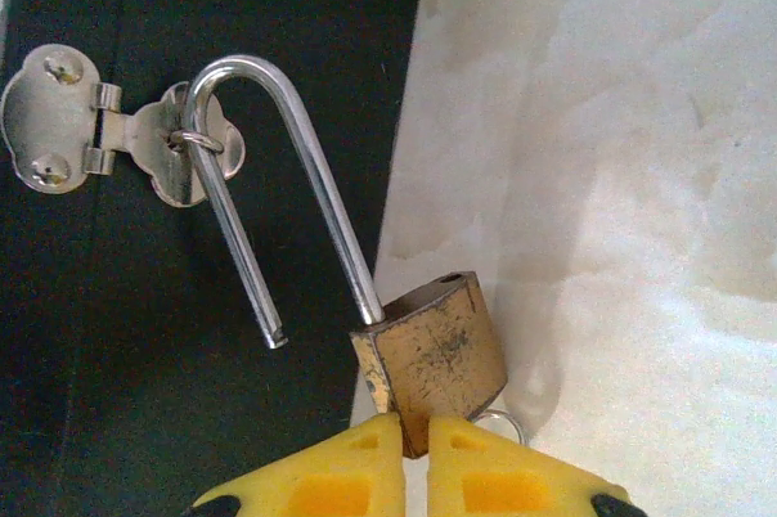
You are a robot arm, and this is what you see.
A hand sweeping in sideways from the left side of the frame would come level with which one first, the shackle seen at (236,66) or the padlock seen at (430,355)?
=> the shackle
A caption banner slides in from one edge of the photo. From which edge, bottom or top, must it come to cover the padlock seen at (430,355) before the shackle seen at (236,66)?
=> bottom
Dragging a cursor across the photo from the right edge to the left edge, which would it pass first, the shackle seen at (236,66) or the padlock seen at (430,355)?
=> the padlock
